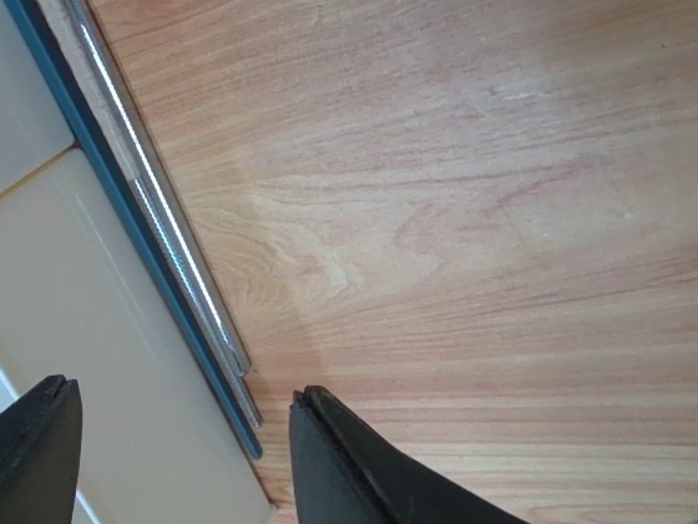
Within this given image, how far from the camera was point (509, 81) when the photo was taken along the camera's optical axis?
195mm

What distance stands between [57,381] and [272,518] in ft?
0.664

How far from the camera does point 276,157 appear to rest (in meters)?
0.231

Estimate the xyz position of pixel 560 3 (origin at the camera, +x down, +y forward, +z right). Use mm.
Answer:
(-54, 182, 42)

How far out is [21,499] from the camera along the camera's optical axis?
3.70 inches

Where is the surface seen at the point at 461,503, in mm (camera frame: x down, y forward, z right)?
(26, 91, 12)

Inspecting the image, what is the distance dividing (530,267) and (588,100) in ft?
0.151

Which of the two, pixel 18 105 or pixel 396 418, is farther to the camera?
pixel 396 418

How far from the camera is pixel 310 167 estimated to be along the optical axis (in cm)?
22.8

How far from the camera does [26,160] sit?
23.4 cm

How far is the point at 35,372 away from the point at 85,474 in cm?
3.7

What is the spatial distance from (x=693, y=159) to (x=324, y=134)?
0.086m

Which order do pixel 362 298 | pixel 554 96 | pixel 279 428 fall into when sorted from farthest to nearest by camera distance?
pixel 279 428
pixel 362 298
pixel 554 96

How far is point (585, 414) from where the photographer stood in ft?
0.773

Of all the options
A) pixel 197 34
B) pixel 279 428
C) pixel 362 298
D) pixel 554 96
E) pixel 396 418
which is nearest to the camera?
pixel 554 96

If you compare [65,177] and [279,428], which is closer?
[65,177]

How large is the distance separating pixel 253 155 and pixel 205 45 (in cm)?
3.4

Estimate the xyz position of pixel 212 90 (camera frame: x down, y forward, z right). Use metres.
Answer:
(-0.049, 0.227, -0.039)

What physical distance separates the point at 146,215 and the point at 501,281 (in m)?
0.113

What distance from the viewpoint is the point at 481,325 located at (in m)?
0.233

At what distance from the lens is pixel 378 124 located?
0.213m

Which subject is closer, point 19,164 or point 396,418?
point 19,164

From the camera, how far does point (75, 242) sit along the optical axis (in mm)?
247
